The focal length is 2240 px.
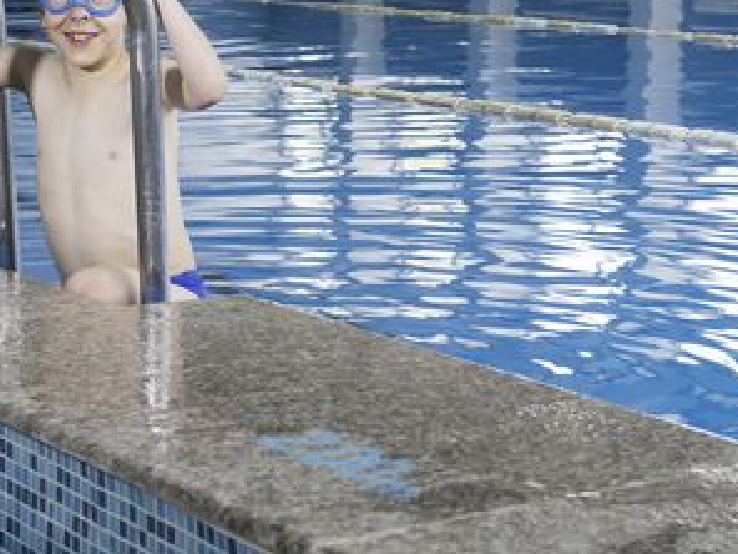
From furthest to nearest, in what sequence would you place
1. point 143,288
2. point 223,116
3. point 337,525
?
point 223,116
point 143,288
point 337,525

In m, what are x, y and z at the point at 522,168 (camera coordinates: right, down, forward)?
(0.58, -0.41, 8.49)

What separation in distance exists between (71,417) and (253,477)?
40 centimetres

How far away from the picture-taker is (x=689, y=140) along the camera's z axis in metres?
9.14

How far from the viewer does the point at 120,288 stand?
4.35 m

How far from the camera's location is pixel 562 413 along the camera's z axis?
2962mm

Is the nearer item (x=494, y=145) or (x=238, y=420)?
(x=238, y=420)

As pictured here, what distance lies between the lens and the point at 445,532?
2.40 meters

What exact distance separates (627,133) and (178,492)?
6.98m

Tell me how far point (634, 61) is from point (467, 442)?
32.1ft

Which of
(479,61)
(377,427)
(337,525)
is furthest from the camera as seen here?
(479,61)

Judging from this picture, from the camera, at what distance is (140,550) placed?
2813 millimetres

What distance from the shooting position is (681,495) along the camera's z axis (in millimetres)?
2537

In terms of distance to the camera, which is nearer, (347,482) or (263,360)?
(347,482)

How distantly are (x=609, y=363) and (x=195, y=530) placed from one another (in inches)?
121

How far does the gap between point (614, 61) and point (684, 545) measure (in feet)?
33.5

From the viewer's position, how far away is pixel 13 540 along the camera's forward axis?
3120mm

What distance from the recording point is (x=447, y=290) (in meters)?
6.43

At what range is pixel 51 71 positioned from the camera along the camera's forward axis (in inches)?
176

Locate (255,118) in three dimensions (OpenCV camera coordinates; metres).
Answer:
(-0.52, -0.72, 10.19)

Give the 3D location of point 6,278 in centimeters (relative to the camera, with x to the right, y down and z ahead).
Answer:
(-65, 0, 401)

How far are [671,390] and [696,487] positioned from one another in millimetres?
2809

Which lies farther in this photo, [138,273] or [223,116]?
[223,116]
